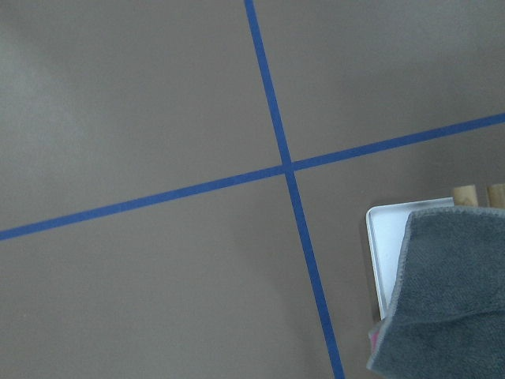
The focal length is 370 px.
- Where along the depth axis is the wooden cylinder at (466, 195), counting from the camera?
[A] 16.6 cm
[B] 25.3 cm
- B
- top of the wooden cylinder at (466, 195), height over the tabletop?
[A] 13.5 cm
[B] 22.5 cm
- A
